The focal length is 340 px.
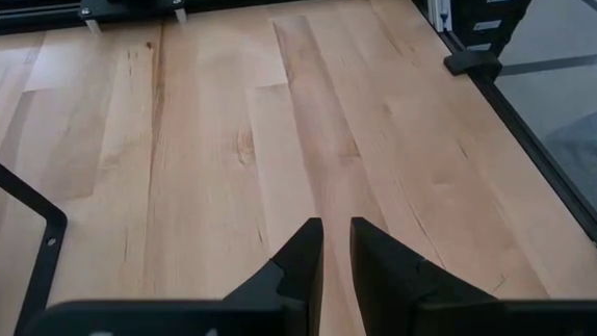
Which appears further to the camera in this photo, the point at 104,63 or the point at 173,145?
the point at 104,63

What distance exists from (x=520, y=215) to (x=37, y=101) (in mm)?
470

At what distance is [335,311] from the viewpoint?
22.3 cm

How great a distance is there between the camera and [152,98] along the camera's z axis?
1.162 feet

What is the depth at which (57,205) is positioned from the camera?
0.279 metres

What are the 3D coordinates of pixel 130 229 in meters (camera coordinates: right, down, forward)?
(-0.131, 0.048, 0.264)

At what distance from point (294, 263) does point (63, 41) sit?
0.481 m

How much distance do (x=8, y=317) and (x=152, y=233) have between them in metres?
0.102

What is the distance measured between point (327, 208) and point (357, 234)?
0.596 feet

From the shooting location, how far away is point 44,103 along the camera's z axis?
353 millimetres

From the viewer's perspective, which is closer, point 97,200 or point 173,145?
point 97,200

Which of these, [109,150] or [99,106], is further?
[99,106]

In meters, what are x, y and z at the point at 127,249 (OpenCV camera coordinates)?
(-0.129, 0.061, 0.255)

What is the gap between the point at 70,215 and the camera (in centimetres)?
27.3

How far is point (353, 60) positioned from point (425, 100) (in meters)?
0.096

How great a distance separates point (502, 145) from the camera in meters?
0.306

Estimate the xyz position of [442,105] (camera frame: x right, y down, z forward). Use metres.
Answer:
(0.147, -0.063, 0.339)

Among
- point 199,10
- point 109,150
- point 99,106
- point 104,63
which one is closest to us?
point 109,150

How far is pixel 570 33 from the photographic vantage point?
1860 mm

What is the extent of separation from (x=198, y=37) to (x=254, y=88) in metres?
0.121

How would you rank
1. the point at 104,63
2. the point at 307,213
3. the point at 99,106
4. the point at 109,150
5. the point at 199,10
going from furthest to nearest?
the point at 199,10
the point at 104,63
the point at 99,106
the point at 109,150
the point at 307,213

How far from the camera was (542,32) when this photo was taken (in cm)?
186.2

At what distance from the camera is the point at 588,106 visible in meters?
1.505
